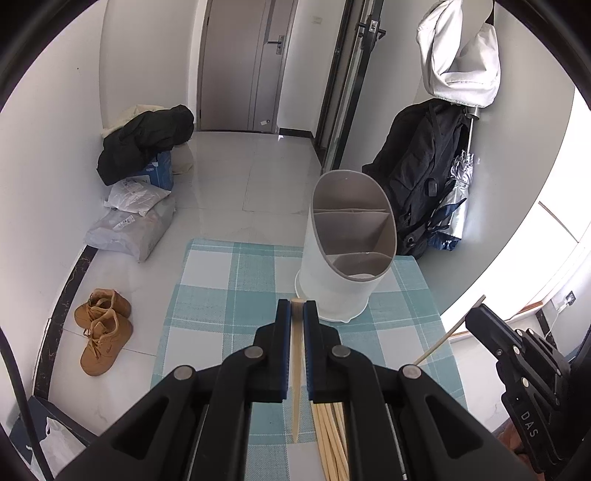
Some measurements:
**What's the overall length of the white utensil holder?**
20 centimetres

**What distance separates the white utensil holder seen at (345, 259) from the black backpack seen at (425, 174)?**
29 centimetres

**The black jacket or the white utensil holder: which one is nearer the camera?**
the white utensil holder

